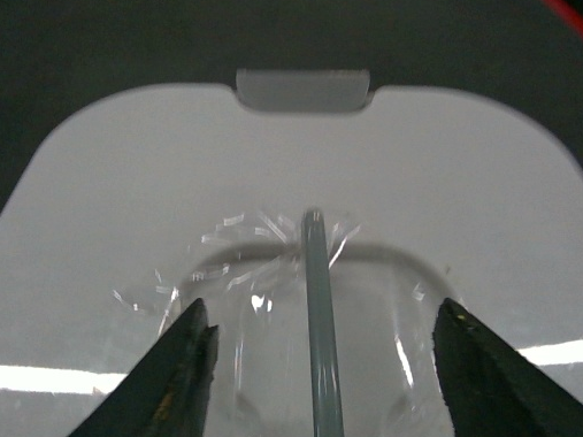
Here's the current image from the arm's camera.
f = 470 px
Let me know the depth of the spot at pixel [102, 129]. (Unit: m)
It's 0.208 m away.
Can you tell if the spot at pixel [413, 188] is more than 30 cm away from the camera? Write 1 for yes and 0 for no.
0
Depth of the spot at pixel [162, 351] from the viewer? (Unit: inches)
3.2 in, roughly.
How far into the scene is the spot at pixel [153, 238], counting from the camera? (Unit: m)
Maybe 0.161 m.
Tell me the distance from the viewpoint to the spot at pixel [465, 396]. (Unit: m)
About 0.087 m.
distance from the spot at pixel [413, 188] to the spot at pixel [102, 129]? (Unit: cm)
Around 13.9 cm.
